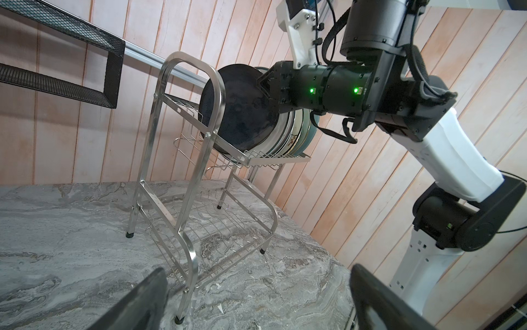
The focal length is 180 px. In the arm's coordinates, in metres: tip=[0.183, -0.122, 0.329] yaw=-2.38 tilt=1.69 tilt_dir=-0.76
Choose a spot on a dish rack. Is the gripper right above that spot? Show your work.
Dish rack: at (176, 226)
Where the gripper would land: below the image
Offset right in the image ~ -0.086 m
Offset up in the image ~ 0.207 m
Image right, in the arm's axes = (cos(yaw), sin(yaw)) = (cos(-2.38), sin(-2.38)) = (-0.724, -0.690)
Image up, in the arm's axes = (-sin(yaw), cos(yaw)) = (0.690, -0.724)
Move = offset right * image right + offset up * image up = -0.086 * (-0.724, -0.690) + 0.207 * (0.690, -0.724) = (0.205, -0.091) m
Goal = tip + move = (0.183, -0.122) + (0.205, -0.091) = (0.388, -0.213) m
Length of the move = sqrt(0.205**2 + (-0.091)**2) = 0.224 m
Lined up (within 0.02 m)? 0.224 >= 0.02, so no
